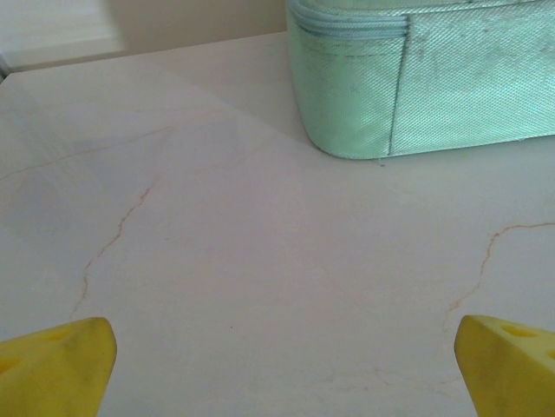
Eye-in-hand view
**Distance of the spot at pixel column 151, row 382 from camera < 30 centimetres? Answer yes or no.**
yes

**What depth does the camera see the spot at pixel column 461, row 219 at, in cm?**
18.4 centimetres or so.

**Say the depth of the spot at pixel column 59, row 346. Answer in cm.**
Around 7.5 centimetres.

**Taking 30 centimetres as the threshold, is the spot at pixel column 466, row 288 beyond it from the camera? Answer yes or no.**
no

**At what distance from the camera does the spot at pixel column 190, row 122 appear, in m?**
Around 0.276 metres.

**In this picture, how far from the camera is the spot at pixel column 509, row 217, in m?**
It's 0.181 metres away.

